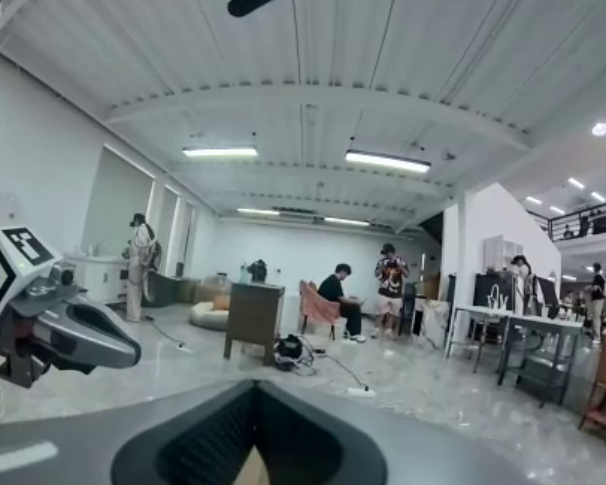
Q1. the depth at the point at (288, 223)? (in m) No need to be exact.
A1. 4.79 metres.

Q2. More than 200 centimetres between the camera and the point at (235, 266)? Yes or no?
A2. Yes.

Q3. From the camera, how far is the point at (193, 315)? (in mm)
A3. 2863 millimetres.

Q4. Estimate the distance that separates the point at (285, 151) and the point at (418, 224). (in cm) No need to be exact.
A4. 335 centimetres.

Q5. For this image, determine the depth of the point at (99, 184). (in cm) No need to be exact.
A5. 256 centimetres.

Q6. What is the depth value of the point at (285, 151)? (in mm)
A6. 3612 millimetres.

